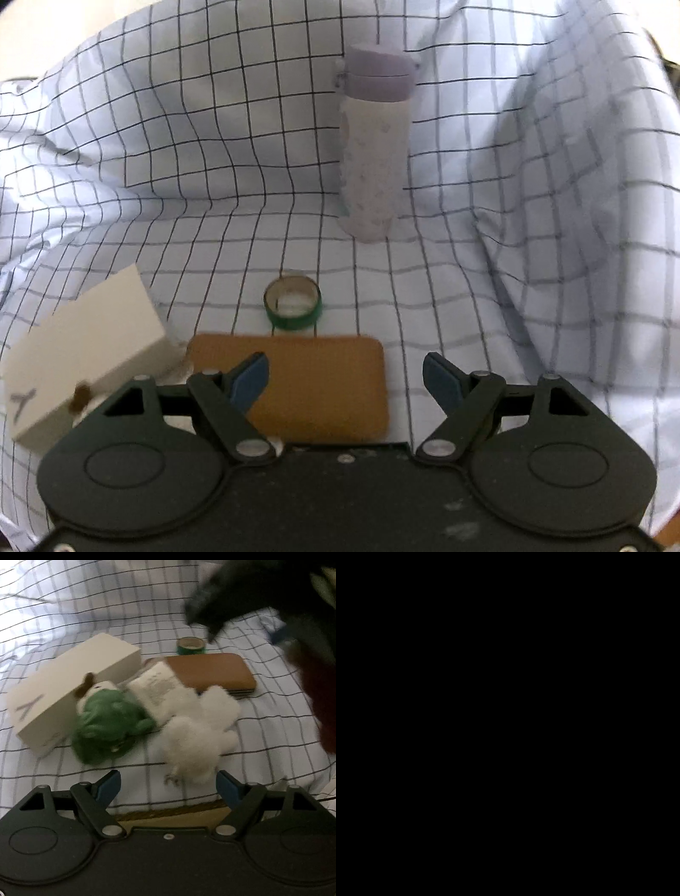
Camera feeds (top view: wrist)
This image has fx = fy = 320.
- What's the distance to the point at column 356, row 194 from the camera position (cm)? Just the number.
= 27.4
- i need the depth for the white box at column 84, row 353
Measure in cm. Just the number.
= 16.2
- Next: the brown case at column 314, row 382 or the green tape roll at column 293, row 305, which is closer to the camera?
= brown case
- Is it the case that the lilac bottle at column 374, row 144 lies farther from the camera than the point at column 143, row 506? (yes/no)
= Yes.
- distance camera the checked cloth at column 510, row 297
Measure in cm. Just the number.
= 24.8
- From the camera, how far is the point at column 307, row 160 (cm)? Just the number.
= 30.7
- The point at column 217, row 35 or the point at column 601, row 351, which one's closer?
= point at column 601, row 351
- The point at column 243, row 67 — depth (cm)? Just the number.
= 23.9
